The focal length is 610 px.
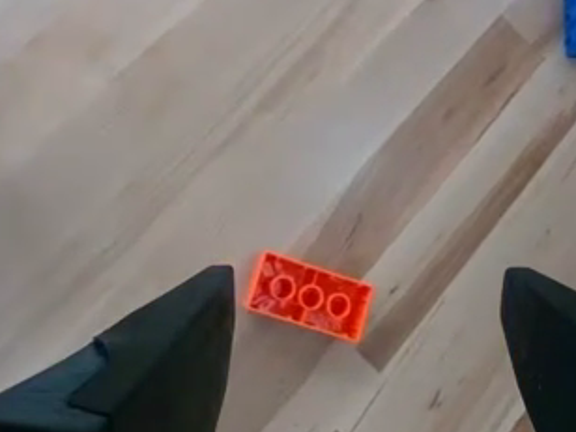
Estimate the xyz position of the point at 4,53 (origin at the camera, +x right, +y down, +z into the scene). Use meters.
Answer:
(-0.148, -0.086, 0.323)

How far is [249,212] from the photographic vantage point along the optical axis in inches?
13.48

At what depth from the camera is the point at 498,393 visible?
365 mm

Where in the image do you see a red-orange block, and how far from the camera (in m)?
(307, 296), 0.325 m

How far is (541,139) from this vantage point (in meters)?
0.388

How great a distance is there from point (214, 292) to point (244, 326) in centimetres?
25.0

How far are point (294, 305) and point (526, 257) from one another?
0.159 m

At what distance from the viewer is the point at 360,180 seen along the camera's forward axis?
358 mm

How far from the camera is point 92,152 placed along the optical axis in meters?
0.328

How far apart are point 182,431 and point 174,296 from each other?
0.021 meters

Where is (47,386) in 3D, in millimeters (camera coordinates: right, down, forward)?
(-25, 18, 65)

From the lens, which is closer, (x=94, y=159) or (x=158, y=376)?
(x=158, y=376)

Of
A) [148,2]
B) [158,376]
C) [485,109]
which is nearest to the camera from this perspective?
[158,376]

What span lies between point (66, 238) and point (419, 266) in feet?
0.652

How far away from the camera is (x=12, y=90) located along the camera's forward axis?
1.056ft

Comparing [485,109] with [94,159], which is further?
[485,109]

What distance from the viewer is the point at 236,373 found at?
0.333m

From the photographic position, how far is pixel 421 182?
1.202 feet
